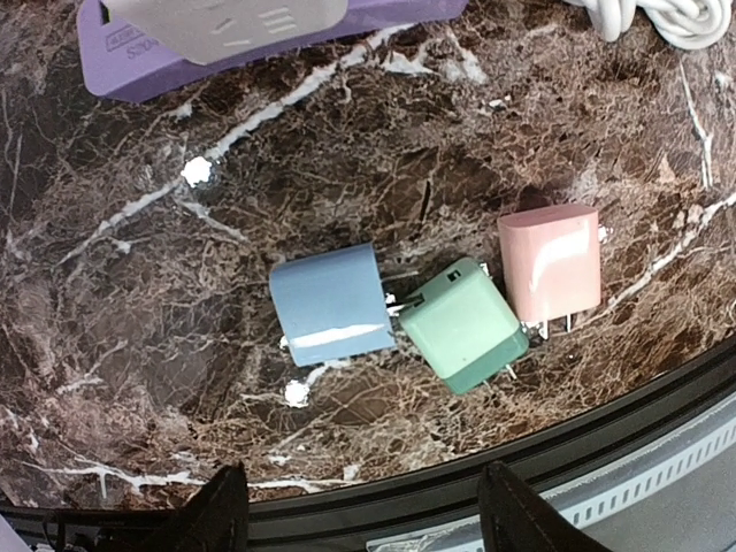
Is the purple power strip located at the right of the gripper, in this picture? No.
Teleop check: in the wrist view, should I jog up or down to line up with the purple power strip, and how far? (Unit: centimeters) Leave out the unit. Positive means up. 11.2
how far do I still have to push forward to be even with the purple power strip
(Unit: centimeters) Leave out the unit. 7.6
